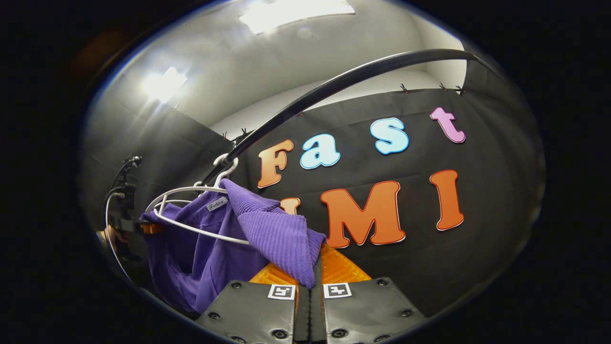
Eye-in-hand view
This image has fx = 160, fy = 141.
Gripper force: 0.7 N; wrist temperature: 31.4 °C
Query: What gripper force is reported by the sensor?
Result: 0.7 N
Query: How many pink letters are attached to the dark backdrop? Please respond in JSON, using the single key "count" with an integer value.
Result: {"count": 1}
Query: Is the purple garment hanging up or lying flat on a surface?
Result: Hanging up
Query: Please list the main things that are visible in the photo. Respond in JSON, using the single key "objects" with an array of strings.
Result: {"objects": ["purple garment", "white hanger", "dark curved rail", "colourful letters", "black backdrop", "gripper", "ceiling light"]}
Query: how far apart the surface at [300, 211] and the surface at [335, 103]
Round it.
Result: About 0.85 metres.
